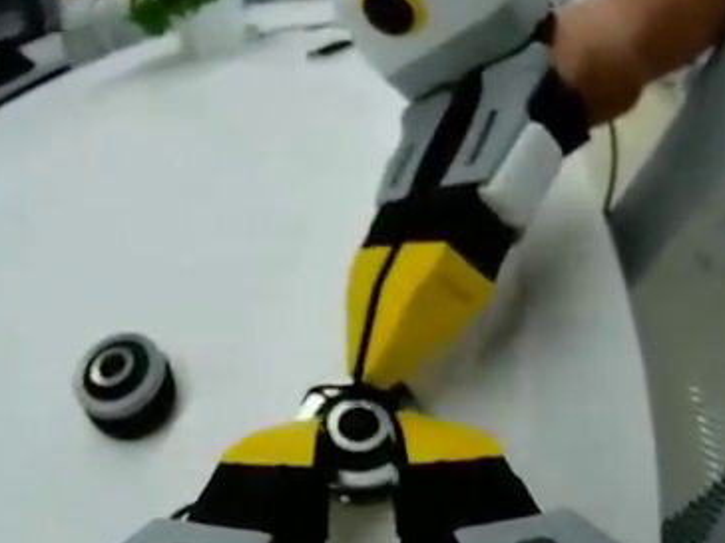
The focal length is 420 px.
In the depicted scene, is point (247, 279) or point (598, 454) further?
point (247, 279)

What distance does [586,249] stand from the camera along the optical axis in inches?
8.47

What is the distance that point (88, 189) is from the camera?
1.005ft

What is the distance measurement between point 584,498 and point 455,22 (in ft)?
0.58

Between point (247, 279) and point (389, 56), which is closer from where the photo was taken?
point (389, 56)

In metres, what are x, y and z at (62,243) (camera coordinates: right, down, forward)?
(-0.213, -0.014, 0.246)

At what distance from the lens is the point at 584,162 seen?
0.29 m

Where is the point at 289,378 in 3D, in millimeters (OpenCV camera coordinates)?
(-29, 44, 166)

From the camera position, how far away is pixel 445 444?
9.6 cm

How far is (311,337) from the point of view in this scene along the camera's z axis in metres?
0.18

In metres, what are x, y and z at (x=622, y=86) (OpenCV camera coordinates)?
(0.126, -0.085, 0.160)

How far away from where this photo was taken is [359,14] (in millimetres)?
147

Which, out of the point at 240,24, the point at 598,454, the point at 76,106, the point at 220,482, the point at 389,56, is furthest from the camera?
the point at 240,24

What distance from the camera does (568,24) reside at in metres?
0.15

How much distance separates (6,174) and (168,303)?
38.5cm

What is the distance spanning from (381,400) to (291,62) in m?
0.59

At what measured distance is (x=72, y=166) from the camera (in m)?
0.35

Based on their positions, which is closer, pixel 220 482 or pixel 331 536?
pixel 220 482

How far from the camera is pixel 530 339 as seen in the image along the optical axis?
6.82 inches

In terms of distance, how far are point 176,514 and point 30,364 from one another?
12.0 centimetres

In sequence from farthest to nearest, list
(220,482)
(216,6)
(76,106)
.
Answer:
(216,6) > (76,106) > (220,482)

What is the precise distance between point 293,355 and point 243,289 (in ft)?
0.17

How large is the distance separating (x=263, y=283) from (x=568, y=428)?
156mm
